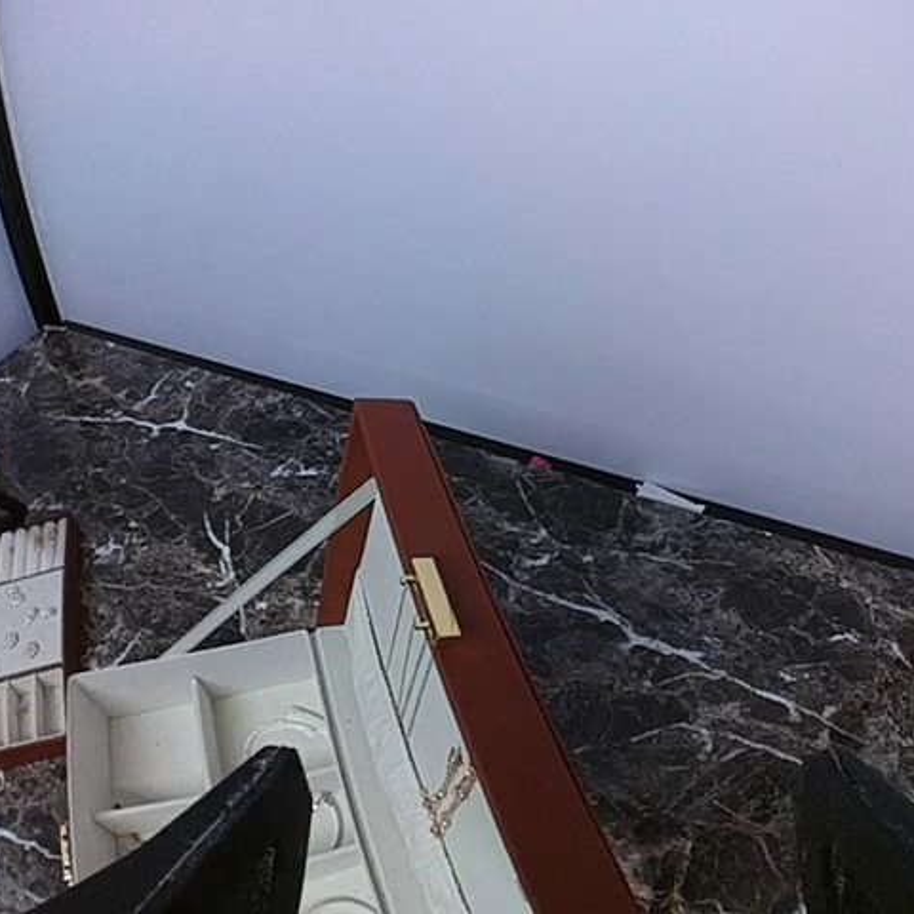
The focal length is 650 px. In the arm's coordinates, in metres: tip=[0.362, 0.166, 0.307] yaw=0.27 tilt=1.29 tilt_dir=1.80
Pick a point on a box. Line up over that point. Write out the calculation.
Box: pixel (450, 808)
Going straight down, the gripper lands at: (514, 883)
Offset right in the picture ≈ -0.021 m
Offset up in the picture ≈ 0.046 m
Picture right, in the arm's axes = (cos(yaw), sin(yaw)) = (cos(0.27), sin(0.27)) = (0.964, 0.267)
Picture up, in the arm's axes = (-sin(yaw), cos(yaw)) = (-0.267, 0.964)
Move = offset right × picture right + offset up × picture up = -0.021 × (0.964, 0.267) + 0.046 × (-0.267, 0.964) = (-0.033, 0.039) m
Target = tip + move = (0.362, 0.166) + (-0.033, 0.039) = (0.329, 0.205) m
Length of the move = √((-0.033)² + 0.039²) = 0.051 m
Lined up already (within 0.02 m)? 0.051 ≥ 0.02, so no
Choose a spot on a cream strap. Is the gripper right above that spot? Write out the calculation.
Cream strap: pixel (345, 513)
Going straight down, the gripper lands at: (514, 883)
Offset right in the picture ≈ -0.087 m
Offset up in the picture ≈ 0.183 m
Picture right, in the arm's axes = (cos(yaw), sin(yaw)) = (cos(0.27), sin(0.27)) = (0.964, 0.267)
Picture up, in the arm's axes = (-sin(yaw), cos(yaw)) = (-0.267, 0.964)
Move = offset right × picture right + offset up × picture up = -0.087 × (0.964, 0.267) + 0.183 × (-0.267, 0.964) = (-0.133, 0.153) m
Target = tip + move = (0.362, 0.166) + (-0.133, 0.153) = (0.229, 0.319) m
Length of the move = √((-0.133)² + 0.153²) = 0.203 m
Lined up (within 0.02 m)? 0.203 ≥ 0.02, so no
